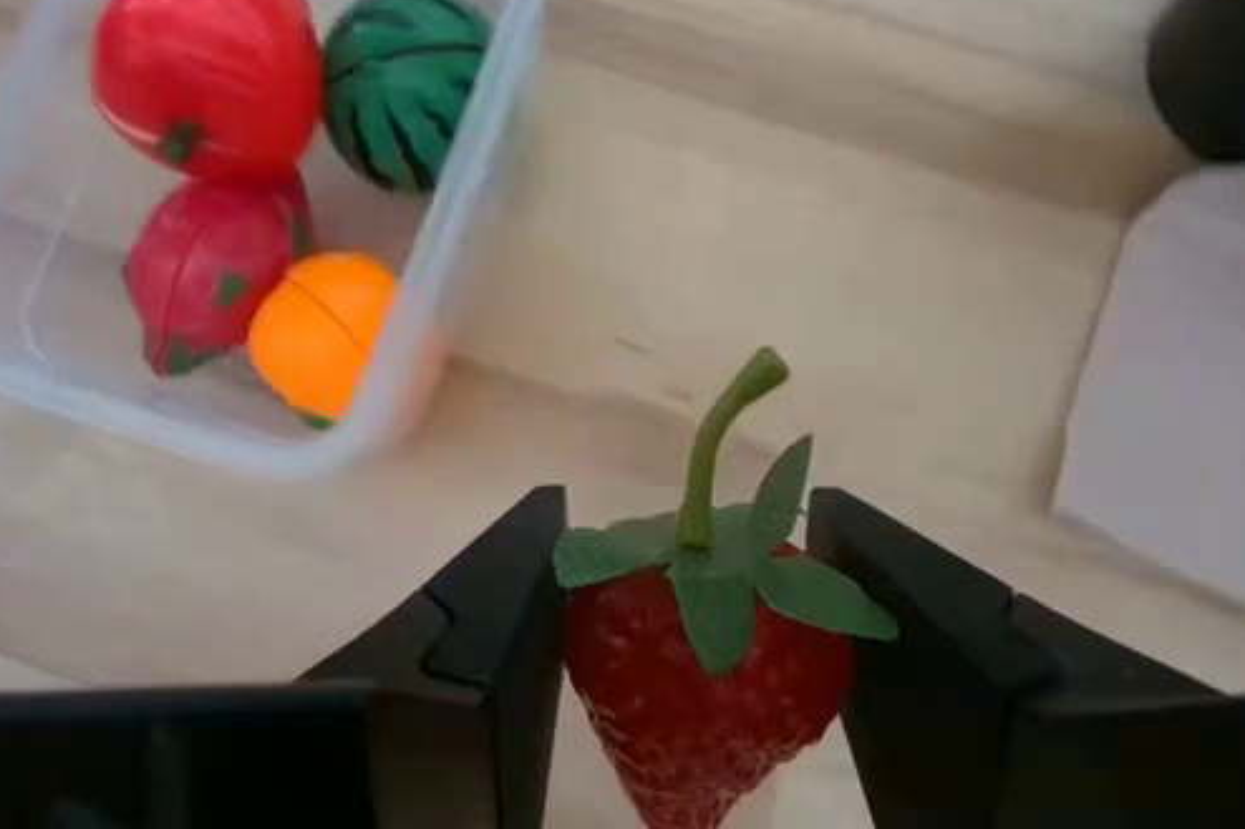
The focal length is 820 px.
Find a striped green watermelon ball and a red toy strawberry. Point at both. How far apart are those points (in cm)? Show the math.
Striped green watermelon ball: at (409, 36), depth ≈ 22.4 cm
Red toy strawberry: at (717, 618), depth ≈ 8.2 cm
Gap in the image plane ≈ 13.8 cm
Depth gap = 22.4 − 8.2 = 14.2 cm
Straight-line distance = √(gap in the image plane² + depth gap²) = √(13.8² + 14.2²) = 19.8 cm
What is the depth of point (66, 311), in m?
0.28
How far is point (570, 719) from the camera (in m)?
0.26
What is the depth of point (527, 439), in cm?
27.0
